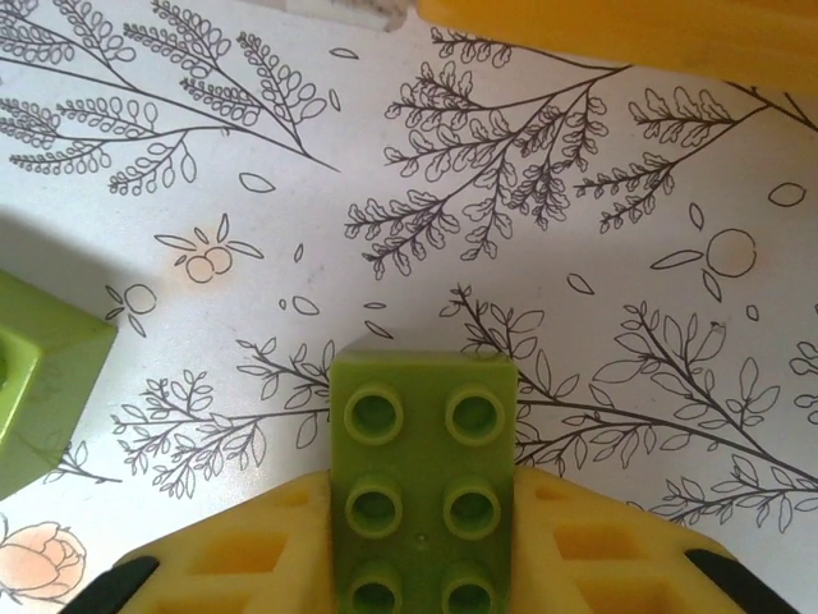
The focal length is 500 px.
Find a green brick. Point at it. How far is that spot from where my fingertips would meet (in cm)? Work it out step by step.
Where the fingertips would meet: pixel (419, 496), depth ≈ 9.3 cm
Green brick: pixel (422, 421), depth ≈ 8.1 cm
Forward = object depth − fingertip depth = 8.1 − 9.3 = -1.2 cm
Right of the fingertips ≈ 0.0 cm
Down from the fingertips ≈ -1.7 cm
Straight-line distance = √(forward² + right² + down²) = √((-1.2)² + 0.0² + (-1.7)²) = 2.1 cm
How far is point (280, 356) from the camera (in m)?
0.093
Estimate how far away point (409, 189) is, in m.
0.089
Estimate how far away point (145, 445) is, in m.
0.095
